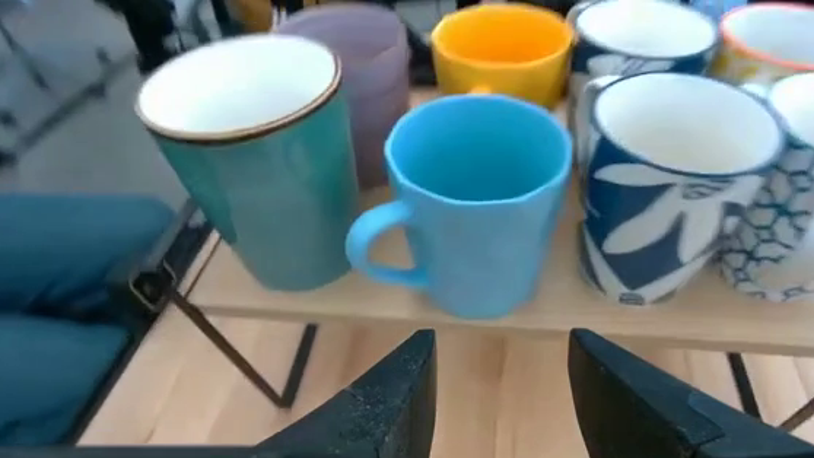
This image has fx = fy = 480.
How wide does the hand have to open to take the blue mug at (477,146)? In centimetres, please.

9

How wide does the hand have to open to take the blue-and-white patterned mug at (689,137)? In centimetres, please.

7

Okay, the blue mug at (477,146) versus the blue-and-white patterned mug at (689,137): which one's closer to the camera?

blue-and-white patterned mug

